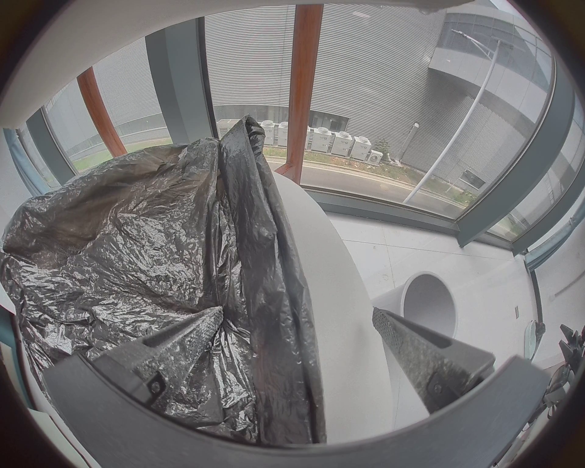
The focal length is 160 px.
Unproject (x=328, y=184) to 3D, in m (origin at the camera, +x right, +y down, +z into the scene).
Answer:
(0.155, -0.210, 0.636)

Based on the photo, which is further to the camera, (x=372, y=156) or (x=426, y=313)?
(x=372, y=156)

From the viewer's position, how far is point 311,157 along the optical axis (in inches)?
21.15

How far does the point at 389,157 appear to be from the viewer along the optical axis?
478 mm

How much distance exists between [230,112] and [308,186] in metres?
0.408

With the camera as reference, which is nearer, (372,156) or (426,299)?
(426,299)

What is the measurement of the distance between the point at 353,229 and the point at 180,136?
2.411ft

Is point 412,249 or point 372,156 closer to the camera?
point 372,156

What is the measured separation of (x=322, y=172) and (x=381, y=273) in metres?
0.471

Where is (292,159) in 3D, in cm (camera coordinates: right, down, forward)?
(0.3, -12.1, 24.3)

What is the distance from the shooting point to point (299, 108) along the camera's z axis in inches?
6.66

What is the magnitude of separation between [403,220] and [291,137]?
0.718 m

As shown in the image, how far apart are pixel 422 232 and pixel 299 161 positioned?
85.7 centimetres

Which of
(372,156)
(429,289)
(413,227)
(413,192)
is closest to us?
(429,289)

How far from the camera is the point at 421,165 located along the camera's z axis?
47.3 centimetres

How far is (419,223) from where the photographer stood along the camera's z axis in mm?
688

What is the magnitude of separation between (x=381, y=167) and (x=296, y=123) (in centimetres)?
48.4

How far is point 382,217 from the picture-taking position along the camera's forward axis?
0.686 m

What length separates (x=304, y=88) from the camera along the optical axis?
0.149 metres

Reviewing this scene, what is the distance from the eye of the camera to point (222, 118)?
426 mm

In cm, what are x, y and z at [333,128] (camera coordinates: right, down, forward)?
(13.3, -33.2, 43.2)

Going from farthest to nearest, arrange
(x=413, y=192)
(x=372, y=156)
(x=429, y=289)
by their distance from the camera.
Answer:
(x=413, y=192) > (x=372, y=156) > (x=429, y=289)

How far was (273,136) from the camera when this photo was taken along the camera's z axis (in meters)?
0.478
